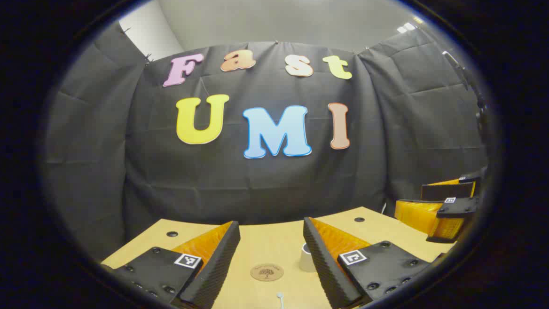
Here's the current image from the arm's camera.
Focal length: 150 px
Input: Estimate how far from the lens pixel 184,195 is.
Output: 32.0 in.
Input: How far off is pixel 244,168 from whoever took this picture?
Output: 33.7 in.
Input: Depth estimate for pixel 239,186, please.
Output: 33.5 in.
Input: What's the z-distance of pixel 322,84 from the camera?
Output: 35.2 in.
